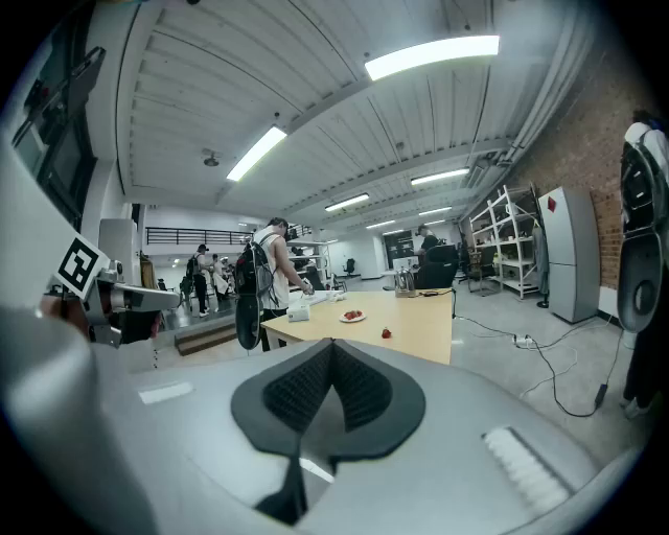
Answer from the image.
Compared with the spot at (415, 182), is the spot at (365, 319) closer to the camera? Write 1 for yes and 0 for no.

1

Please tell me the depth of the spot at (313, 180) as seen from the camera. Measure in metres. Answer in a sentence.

I'd estimate 3.05 meters.

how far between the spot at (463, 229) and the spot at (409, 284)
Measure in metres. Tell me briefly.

Roughly 4.92 meters.

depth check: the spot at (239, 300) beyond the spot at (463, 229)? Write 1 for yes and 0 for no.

0

